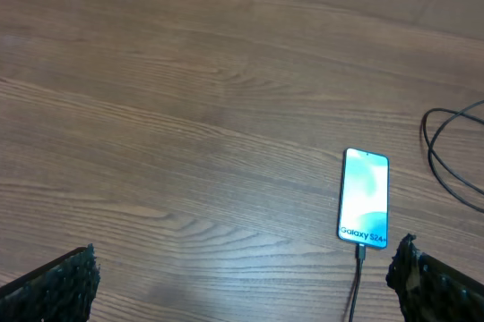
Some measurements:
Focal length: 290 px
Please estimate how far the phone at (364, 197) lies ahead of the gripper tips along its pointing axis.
320 millimetres.

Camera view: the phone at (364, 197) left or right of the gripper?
Right.

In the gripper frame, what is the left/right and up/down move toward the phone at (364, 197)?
204 millimetres right, 183 millimetres down.

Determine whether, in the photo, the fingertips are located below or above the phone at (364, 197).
Below.

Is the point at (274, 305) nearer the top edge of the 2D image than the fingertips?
No.

